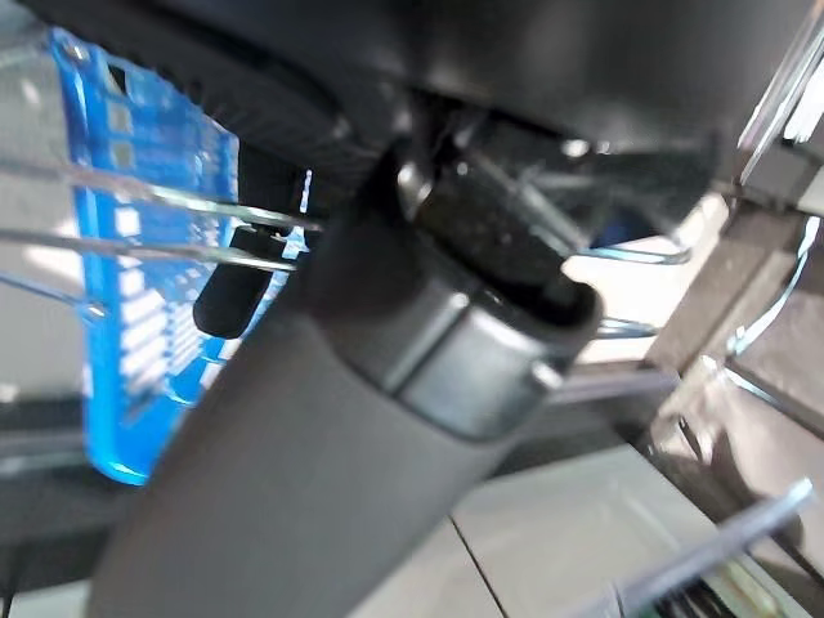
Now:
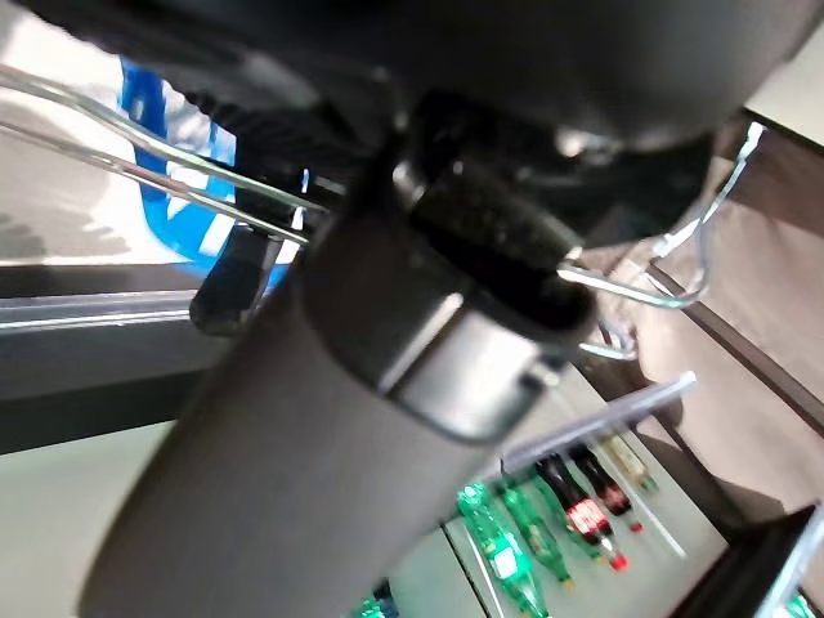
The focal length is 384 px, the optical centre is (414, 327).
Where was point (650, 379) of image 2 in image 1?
[756, 491]
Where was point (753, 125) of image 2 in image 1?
[810, 222]
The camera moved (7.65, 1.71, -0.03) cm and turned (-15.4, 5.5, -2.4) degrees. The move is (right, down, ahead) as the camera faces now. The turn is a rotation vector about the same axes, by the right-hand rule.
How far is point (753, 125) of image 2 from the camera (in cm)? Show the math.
In image 1: (810, 222)
Lens distortion: too large to triangulate
Depth ~ 95.3 cm
